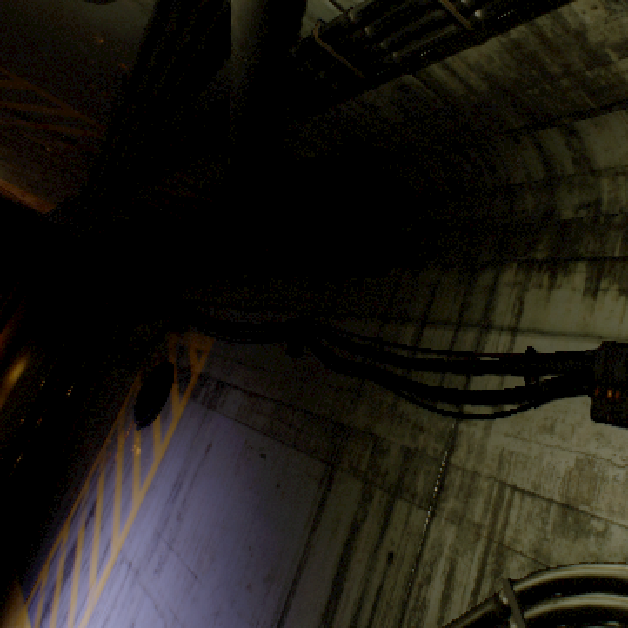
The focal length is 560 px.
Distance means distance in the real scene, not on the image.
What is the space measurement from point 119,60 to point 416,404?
11.5 ft

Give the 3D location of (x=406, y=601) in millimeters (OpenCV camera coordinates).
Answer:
(519, 1503, 3267)

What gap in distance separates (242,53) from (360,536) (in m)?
3.03

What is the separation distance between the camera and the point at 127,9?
3.62 m

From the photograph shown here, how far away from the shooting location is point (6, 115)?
6870mm

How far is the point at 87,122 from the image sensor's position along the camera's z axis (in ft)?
19.8

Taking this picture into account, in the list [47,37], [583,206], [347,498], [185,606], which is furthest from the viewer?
[185,606]

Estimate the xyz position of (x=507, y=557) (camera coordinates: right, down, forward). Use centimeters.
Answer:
(96, 115, 287)

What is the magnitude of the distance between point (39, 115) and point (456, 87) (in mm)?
5290

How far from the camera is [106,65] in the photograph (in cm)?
453

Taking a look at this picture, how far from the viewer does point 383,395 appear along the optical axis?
13.2 feet

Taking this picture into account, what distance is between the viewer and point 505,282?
3.50m

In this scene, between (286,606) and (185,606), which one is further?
(185,606)

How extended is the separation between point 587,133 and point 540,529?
212cm

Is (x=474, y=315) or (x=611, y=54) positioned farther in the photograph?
(x=474, y=315)

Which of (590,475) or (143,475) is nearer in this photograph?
(590,475)

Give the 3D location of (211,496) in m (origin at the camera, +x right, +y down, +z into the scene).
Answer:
(-0.87, 1.55, 5.37)

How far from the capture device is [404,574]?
131 inches

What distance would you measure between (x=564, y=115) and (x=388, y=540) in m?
2.69

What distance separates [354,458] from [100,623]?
361 centimetres

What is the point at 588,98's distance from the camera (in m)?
2.74

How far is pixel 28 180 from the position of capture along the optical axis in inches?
388

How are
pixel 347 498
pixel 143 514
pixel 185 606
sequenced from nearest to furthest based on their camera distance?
pixel 347 498, pixel 185 606, pixel 143 514
